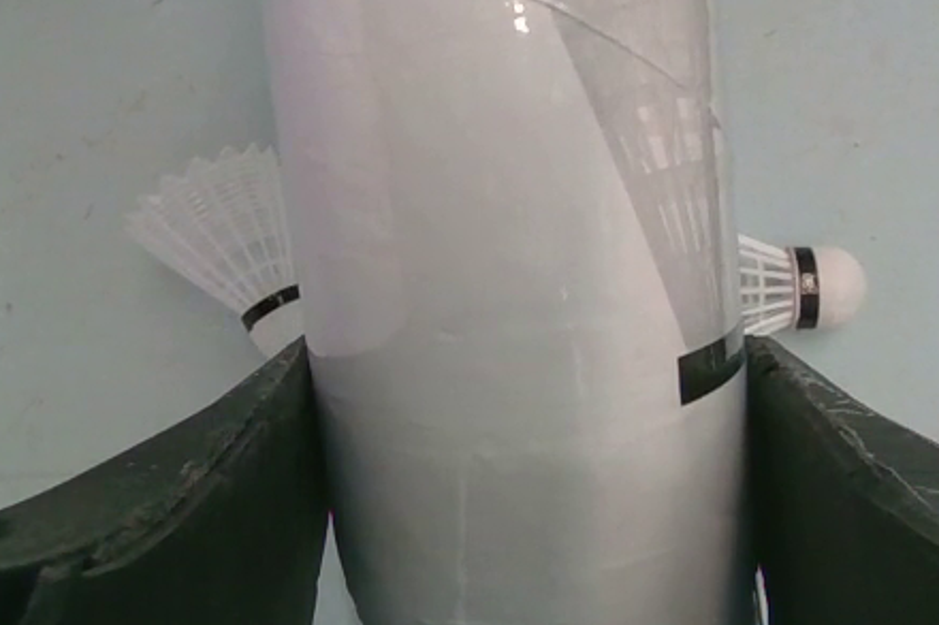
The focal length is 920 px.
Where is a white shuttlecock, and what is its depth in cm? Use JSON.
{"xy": [803, 280], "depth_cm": 28.3}
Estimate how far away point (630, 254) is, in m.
0.112
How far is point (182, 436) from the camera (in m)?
0.100
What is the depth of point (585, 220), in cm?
11.0
